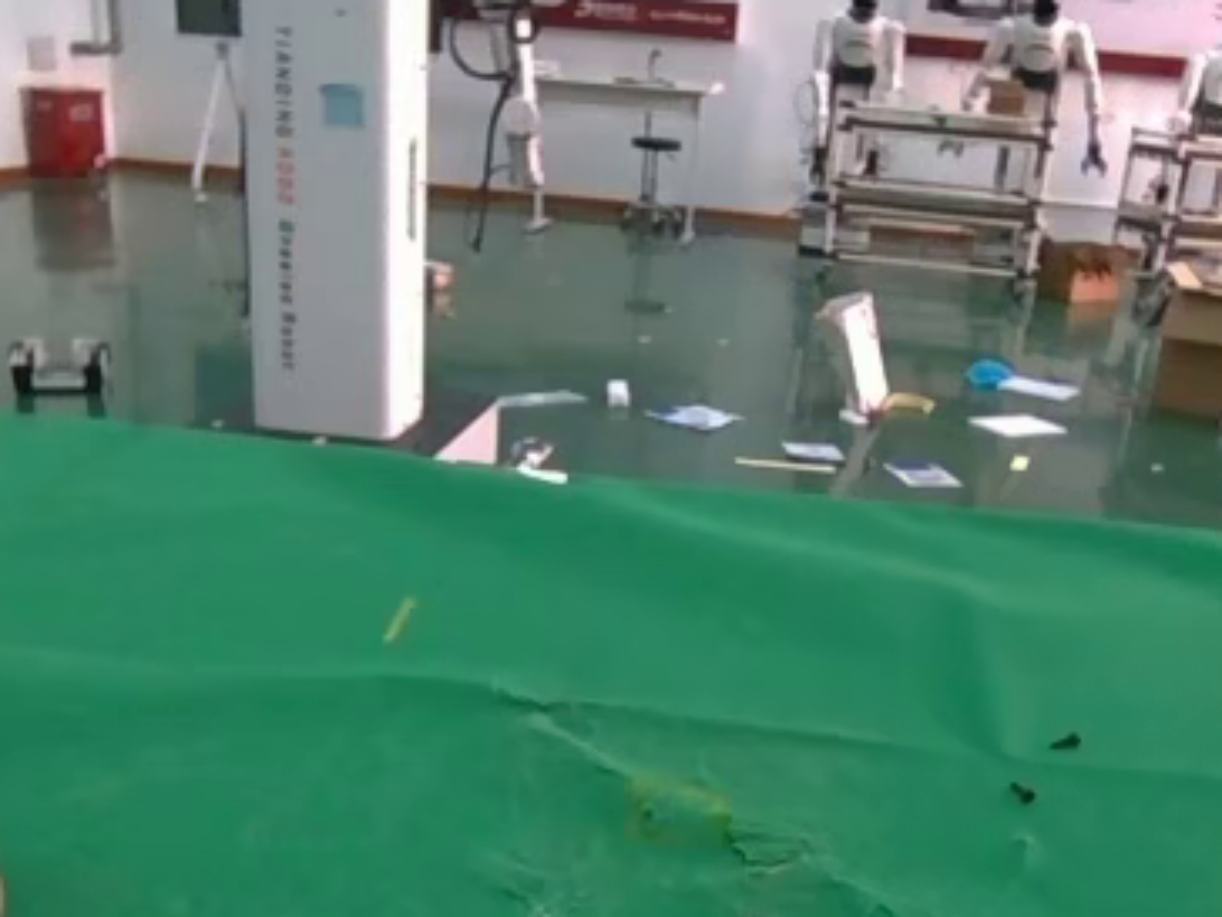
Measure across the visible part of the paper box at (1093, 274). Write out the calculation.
Actual size ≈ 43.3 cm
Opposite edges: (1038, 270), (1132, 277)
Size in the image = √((1132 − 1038)² + (277 − 270)²) = 94 px
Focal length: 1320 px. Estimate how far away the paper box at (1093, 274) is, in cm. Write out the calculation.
Depth = focal length × actual size / size in the image = 1320 × 43.3 / 94 = 608.0 cm
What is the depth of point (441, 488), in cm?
78.5
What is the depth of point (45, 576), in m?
0.64
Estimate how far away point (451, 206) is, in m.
6.02
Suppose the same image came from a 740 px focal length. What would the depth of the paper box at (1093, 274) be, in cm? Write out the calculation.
Depth = focal length × actual size / size in the image = 740 × 43.3 / 94 = 340.9 cm
